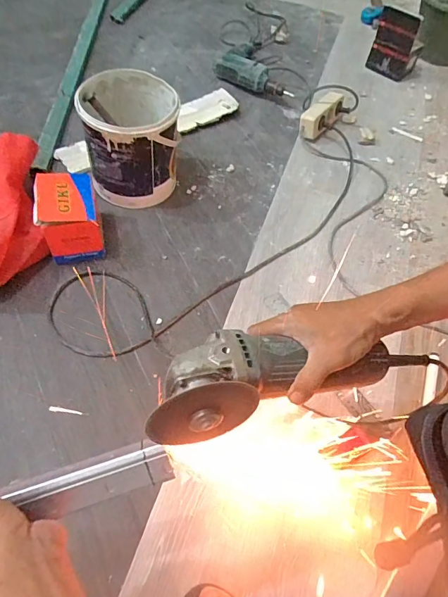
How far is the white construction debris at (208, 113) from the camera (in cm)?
103.3
